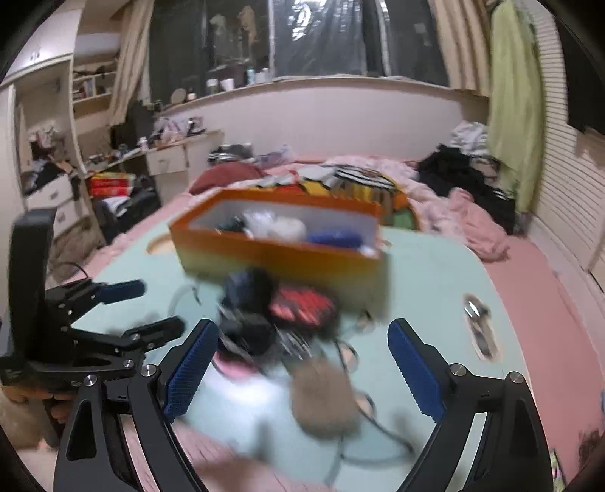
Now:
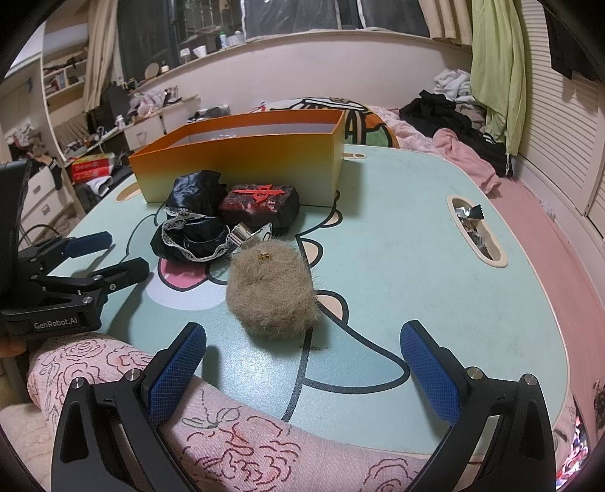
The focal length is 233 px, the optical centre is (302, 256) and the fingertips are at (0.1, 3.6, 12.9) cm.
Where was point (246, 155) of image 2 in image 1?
[292, 260]
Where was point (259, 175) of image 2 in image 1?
[302, 276]
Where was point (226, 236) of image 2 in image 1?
[275, 338]
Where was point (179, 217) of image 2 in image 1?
[238, 323]
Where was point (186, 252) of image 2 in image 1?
[243, 352]
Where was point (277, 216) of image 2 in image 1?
[320, 326]
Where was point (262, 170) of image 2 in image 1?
[306, 274]
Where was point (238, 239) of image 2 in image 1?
[288, 346]
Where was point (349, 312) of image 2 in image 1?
[377, 409]
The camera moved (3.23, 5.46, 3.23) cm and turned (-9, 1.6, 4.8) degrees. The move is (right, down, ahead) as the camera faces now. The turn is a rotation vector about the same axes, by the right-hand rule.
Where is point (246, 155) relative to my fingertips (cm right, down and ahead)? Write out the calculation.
Same point in image 1: (292, 260)
Lens distortion: too large to triangulate
Depth by eye ~ 17.4 cm
Right of the camera ~ -4.5 cm
Down from the camera ~ -8.3 cm
Offset = (right, down, depth) - fingertips = (-4.5, -8.3, 17.4) - (0.1, 3.6, 12.9) = (-4.6, -11.9, 4.5) cm
Between the fingers? no
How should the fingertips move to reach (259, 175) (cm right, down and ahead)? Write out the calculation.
Same point in image 1: (302, 276)
Lens distortion: too large to triangulate
Depth by eye ~ 18.5 cm
Right of the camera ~ -3.5 cm
Down from the camera ~ -6.9 cm
Offset = (right, down, depth) - fingertips = (-3.5, -6.9, 18.5) - (0.1, 3.6, 12.9) = (-3.6, -10.5, 5.6) cm
Between the fingers? no
